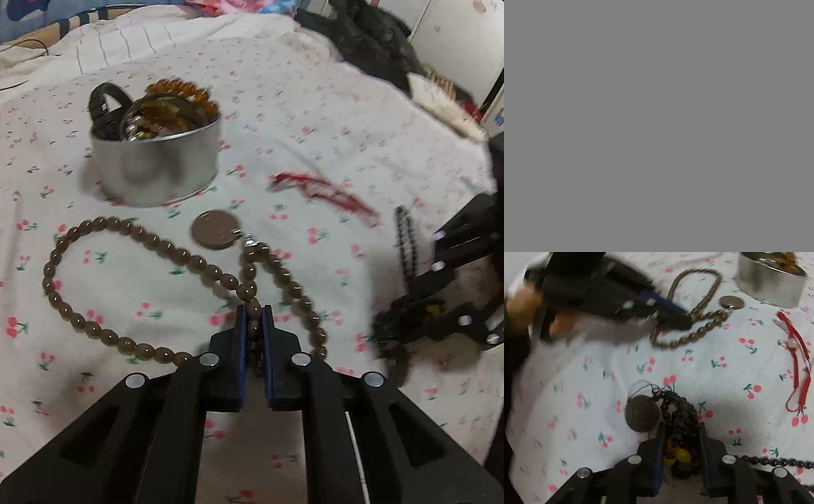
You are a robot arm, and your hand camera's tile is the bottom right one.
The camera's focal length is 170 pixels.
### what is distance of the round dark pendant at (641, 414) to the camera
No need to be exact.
approx. 110 millimetres

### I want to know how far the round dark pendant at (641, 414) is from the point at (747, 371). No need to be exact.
approx. 75 millimetres

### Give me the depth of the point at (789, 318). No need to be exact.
approx. 111 millimetres

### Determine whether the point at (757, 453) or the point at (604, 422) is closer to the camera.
the point at (757, 453)

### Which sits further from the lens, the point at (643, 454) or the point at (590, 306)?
the point at (590, 306)

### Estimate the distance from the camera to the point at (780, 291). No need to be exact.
approx. 119 millimetres

